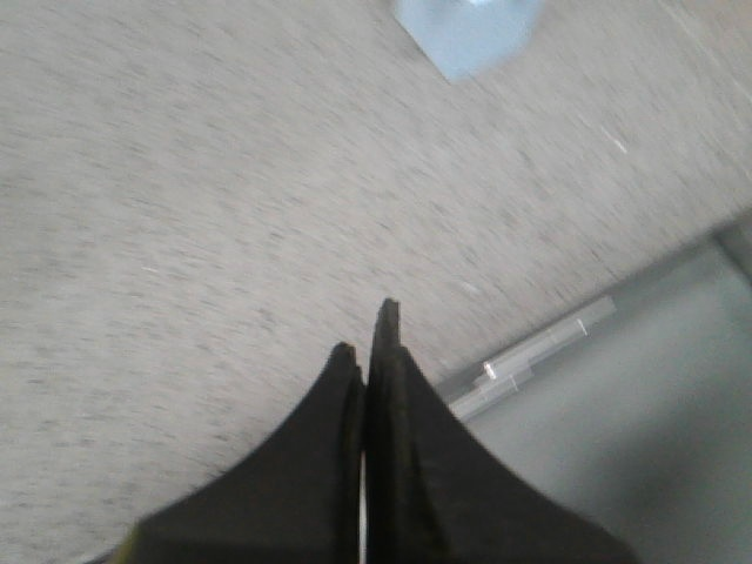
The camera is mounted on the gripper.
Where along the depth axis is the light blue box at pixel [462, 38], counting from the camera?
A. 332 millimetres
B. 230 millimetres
A. 332 millimetres
